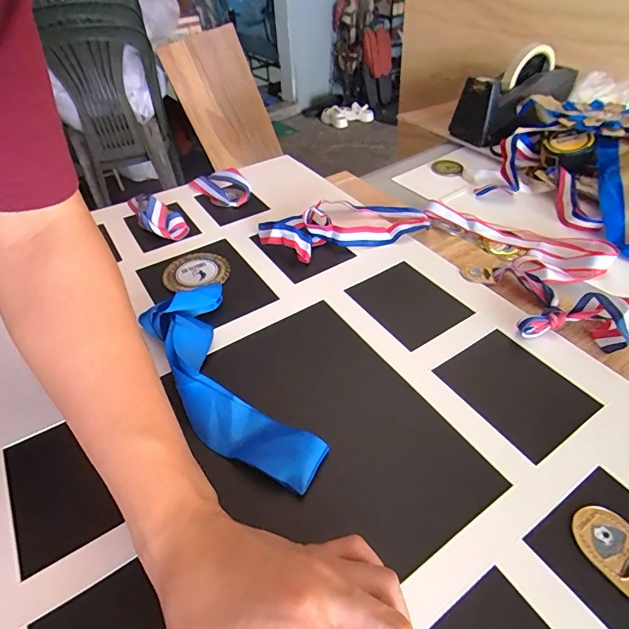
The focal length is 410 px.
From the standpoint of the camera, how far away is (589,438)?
0.32m

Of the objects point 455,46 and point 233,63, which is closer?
point 455,46

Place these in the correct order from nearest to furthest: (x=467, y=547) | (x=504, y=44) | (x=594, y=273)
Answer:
(x=467, y=547), (x=594, y=273), (x=504, y=44)

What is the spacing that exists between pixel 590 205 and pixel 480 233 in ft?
0.56

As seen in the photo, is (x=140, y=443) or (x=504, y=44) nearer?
(x=140, y=443)

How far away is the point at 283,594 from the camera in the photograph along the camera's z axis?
0.20 metres

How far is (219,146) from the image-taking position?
68.44 inches

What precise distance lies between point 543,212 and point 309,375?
402 millimetres

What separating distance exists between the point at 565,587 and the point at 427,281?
29.3 centimetres

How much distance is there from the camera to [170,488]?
240 mm

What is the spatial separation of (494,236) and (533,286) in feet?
0.38

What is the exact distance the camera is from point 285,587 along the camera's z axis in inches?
7.89

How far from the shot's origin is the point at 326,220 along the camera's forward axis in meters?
0.53

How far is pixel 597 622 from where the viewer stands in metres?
0.24

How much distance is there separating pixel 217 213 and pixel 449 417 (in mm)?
414

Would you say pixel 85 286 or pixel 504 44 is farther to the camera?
pixel 504 44

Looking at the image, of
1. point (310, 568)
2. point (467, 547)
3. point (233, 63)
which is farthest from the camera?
point (233, 63)

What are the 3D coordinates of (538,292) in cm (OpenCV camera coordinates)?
(23.3, -2.3, 42.8)

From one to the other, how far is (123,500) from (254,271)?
0.29 m

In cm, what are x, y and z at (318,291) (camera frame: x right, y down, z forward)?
(0.4, -2.5, 45.0)

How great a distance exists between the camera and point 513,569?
0.849 ft

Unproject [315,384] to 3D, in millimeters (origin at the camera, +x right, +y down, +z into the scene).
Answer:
(2, 78, 460)

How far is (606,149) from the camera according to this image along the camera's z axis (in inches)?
23.38
